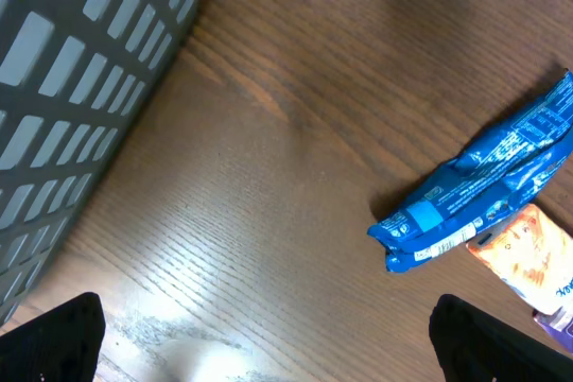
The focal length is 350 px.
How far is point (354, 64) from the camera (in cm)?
27.5
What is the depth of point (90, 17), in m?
0.142
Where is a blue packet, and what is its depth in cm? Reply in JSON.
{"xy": [489, 180], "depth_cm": 25.6}
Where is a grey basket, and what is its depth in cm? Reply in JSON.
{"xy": [44, 68], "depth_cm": 13.2}
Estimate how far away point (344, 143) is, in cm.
28.0
